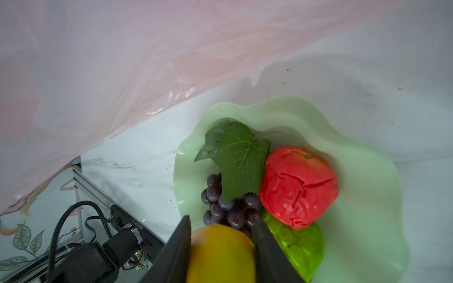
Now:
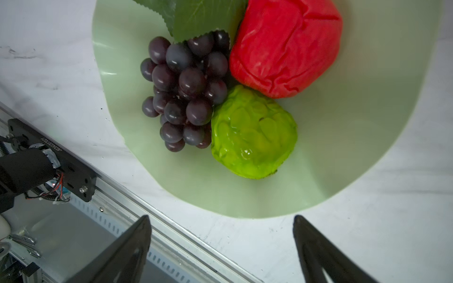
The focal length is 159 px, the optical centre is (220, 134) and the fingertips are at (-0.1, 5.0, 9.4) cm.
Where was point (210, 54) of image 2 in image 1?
[245, 197]
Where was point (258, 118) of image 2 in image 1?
[286, 246]
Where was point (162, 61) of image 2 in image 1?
[216, 201]
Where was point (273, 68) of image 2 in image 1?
[290, 214]
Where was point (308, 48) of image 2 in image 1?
[310, 205]
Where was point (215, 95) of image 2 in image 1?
[253, 221]
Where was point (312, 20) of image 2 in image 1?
[309, 188]
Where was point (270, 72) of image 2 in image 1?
[288, 216]
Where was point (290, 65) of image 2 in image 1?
[301, 214]
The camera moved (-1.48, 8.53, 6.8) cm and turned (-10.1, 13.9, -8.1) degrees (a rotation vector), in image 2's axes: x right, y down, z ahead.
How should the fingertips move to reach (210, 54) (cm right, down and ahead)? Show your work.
Match in image 1: (245, 197)
Lens distortion: small, but non-square pixels can throw off triangulation
Depth by eye ~ 11.3 cm
Right of the camera ~ -0.7 cm
Down from the camera ~ -5.3 cm
From the fingertips = (right, down, depth) - fingertips = (-0.7, -5.3, 11.3) - (-0.1, 5.0, 9.4) = (-0.6, -10.3, 1.9) cm
Is that point where the fingertips would close? no
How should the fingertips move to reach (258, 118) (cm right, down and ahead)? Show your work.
Match in image 1: (286, 246)
Lens distortion: small, but non-square pixels can throw off triangulation
Depth by eye ~ 10.7 cm
Right of the camera = (x - centre x) * depth / focal length = (258 - 220) * 10.7 / 159 = 2.6 cm
Down from the camera = (y - centre y) * depth / focal length = (118 - 134) * 10.7 / 159 = -1.1 cm
From the fingertips = (right, down, depth) - fingertips = (2.6, -1.1, 10.7) - (-0.1, 5.0, 9.4) = (2.7, -6.1, 1.3) cm
Is that point where the fingertips would close? no
